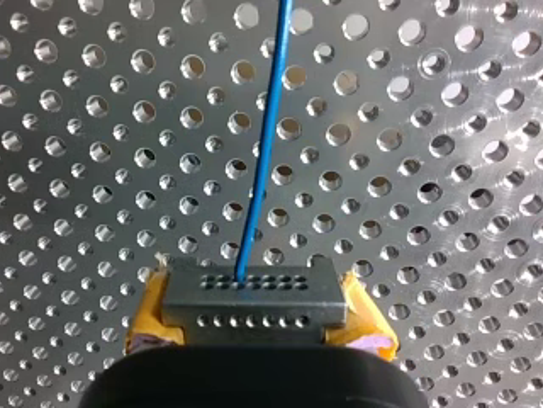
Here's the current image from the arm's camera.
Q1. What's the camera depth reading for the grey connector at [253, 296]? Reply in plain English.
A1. Depth: 4.5 inches.

